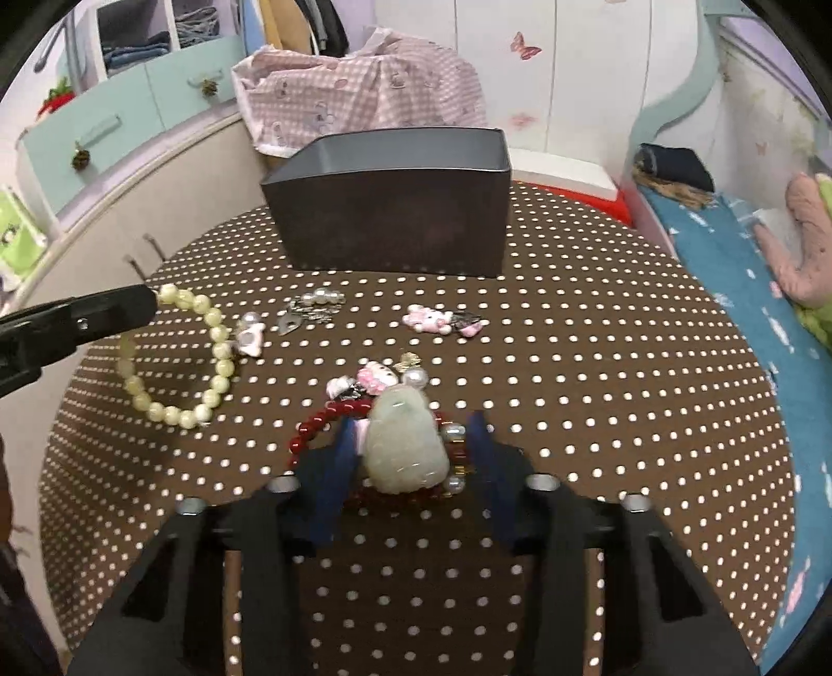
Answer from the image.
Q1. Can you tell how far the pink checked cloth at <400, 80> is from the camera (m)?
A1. 0.559 meters

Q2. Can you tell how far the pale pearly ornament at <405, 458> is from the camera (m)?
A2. 0.102 meters

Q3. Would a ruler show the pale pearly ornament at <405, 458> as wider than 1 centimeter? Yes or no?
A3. yes

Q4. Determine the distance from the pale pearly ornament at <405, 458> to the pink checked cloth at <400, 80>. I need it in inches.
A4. 31.4 inches

